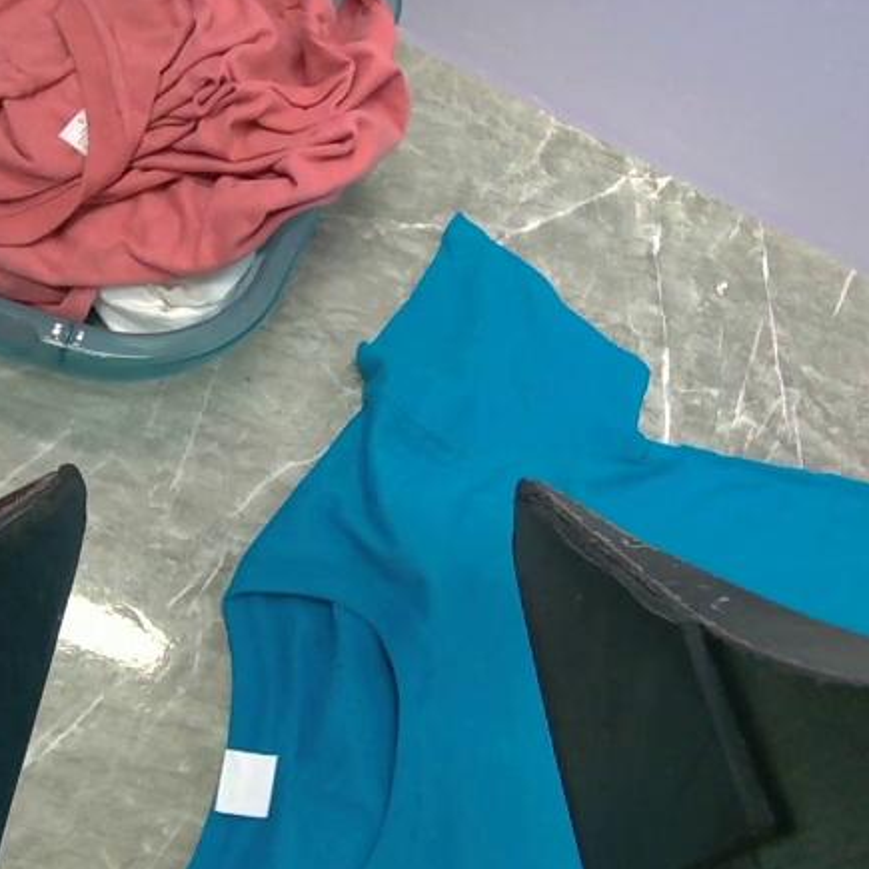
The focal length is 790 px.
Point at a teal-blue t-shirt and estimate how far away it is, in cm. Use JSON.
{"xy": [384, 680], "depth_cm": 38.5}
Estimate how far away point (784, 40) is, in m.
0.52
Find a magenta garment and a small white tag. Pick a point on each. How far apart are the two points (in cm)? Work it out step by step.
Magenta garment: at (238, 100), depth: about 39.5 cm
Small white tag: at (246, 780), depth: about 34.5 cm
Difference in the image plane: about 32.0 cm
Depth difference = 39.5 - 34.5 = 5.0 cm
Total distance = sqrt(difference in the image plane^2 + depth difference^2) = sqrt(32.0^2 + 5.0^2) = 32.4 cm
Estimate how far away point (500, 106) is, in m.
0.59
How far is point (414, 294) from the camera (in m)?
0.49
